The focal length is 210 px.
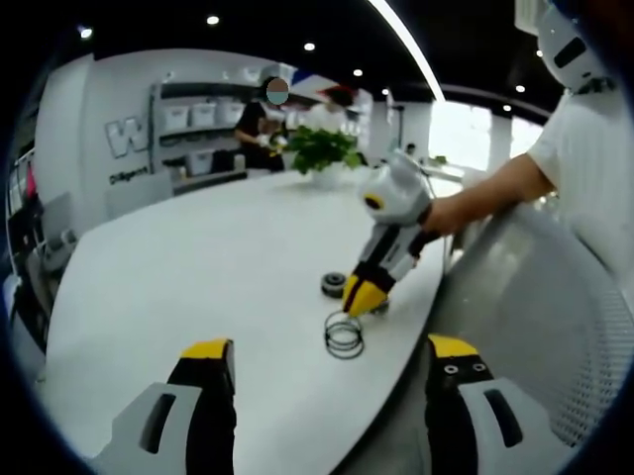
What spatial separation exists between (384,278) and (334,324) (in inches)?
3.46

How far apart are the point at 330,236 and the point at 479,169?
4952 millimetres

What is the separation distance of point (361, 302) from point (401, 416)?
0.454ft

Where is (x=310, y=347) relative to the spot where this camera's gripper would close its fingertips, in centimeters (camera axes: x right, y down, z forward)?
(-1.9, 6.3, 10.5)

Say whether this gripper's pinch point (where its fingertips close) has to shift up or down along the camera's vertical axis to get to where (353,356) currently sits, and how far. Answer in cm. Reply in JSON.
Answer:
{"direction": "down", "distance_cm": 6.9}

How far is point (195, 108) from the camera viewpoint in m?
1.468

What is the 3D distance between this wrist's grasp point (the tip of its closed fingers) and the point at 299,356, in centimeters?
12.0

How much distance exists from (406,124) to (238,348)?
555.0cm

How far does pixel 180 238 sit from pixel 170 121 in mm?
1797

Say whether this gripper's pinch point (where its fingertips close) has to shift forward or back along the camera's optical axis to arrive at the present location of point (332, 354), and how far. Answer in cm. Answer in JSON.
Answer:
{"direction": "forward", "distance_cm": 9.7}

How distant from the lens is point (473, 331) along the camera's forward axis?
0.606ft

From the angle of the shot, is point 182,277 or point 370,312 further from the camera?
point 182,277

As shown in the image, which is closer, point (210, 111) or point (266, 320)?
point (266, 320)

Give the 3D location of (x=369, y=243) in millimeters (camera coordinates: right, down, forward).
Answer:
(62, 2, 285)

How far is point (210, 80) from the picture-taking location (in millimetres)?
1443

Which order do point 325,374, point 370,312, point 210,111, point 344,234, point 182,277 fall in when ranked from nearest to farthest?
point 325,374, point 370,312, point 182,277, point 344,234, point 210,111

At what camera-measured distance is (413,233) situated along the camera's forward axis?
8.94 inches

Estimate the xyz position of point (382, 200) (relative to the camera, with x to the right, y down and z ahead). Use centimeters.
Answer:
(6.6, -4.7, 22.6)

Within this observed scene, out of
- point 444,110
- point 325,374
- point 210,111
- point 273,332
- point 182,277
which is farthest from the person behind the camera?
point 444,110

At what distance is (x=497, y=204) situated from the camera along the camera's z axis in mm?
235

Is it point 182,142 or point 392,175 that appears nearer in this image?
point 392,175

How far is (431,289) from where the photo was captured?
0.313m

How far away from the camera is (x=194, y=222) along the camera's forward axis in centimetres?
57.0

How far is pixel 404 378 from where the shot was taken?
0.187 metres

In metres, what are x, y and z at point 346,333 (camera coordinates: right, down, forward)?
(0.027, 0.112, 0.240)

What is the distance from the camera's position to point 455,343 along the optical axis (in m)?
0.086

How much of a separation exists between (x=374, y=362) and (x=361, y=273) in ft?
0.366
